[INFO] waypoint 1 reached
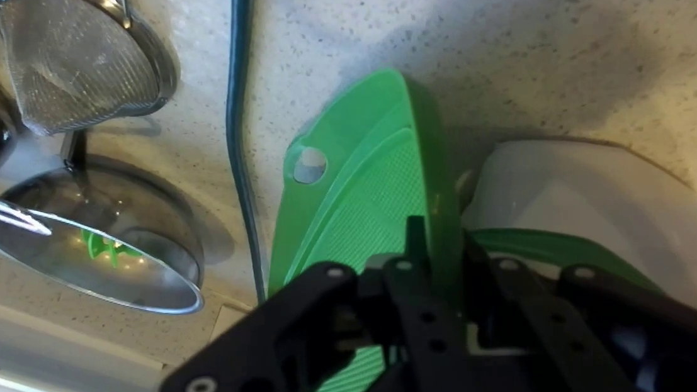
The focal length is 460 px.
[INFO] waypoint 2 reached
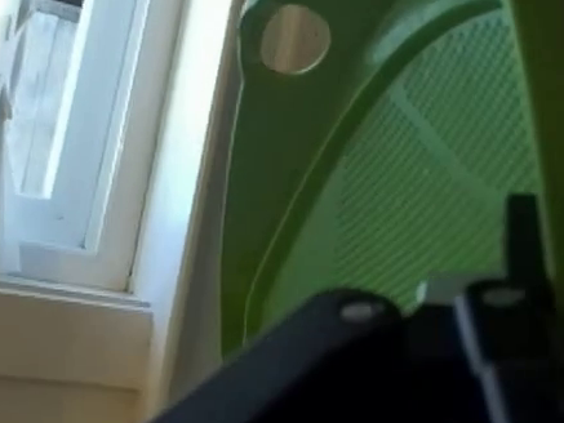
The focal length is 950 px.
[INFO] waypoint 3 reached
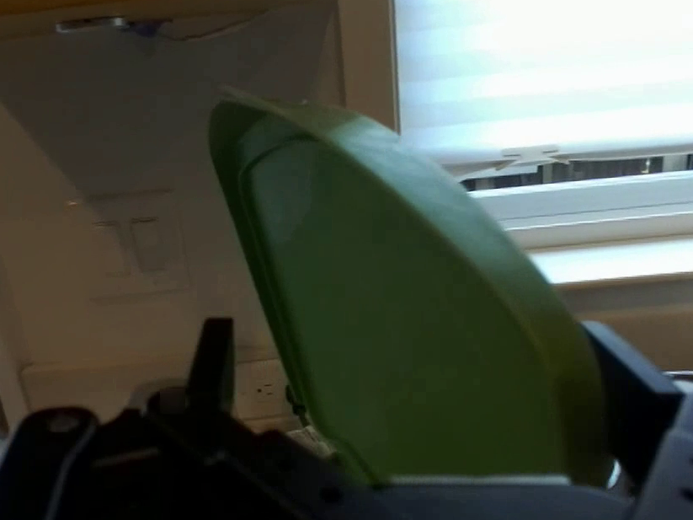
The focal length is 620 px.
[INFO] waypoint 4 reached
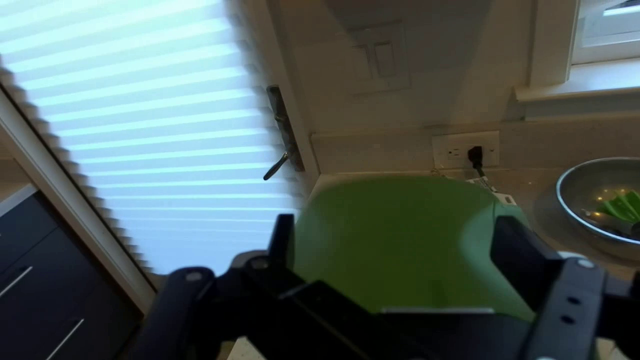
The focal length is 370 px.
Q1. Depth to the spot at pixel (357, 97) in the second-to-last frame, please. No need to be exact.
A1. Around 64 cm.

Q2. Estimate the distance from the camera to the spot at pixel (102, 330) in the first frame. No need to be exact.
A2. Around 52 cm.

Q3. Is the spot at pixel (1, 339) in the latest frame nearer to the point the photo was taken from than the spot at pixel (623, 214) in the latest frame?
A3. Nope.

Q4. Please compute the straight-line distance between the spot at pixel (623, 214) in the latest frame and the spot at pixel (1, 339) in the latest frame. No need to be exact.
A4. Around 161 cm.

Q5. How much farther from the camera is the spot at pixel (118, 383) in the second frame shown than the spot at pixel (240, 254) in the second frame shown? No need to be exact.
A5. Around 37 cm.

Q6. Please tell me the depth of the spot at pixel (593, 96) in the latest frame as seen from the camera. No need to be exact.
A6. Around 58 cm.

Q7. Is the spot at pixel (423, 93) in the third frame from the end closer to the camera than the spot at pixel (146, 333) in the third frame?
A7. Yep.

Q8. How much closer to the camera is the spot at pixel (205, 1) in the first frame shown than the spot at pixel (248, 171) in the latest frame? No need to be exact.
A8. 78 cm.

